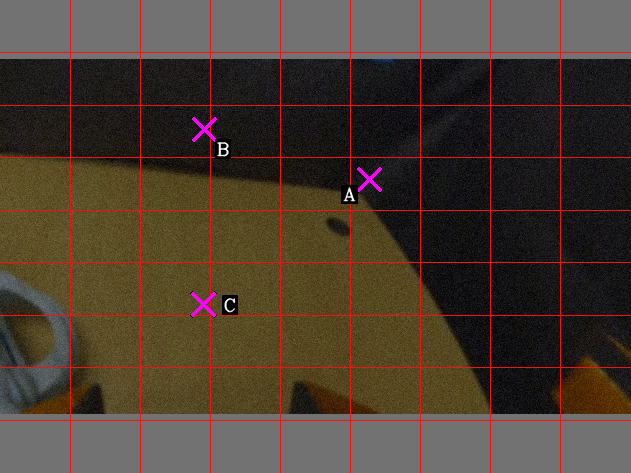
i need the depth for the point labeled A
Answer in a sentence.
The point labeled A appears at a camera distance of 32.1 inches.
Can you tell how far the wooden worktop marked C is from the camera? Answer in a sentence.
The range from the camera to the wooden worktop marked C is 17.9 inches.
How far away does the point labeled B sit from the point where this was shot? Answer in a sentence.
The distance from the camera to the point labeled B is 23.4 inches.
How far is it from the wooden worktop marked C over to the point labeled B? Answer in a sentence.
The actual distance between the wooden worktop marked C and the point labeled B is close to 13.9 inches.
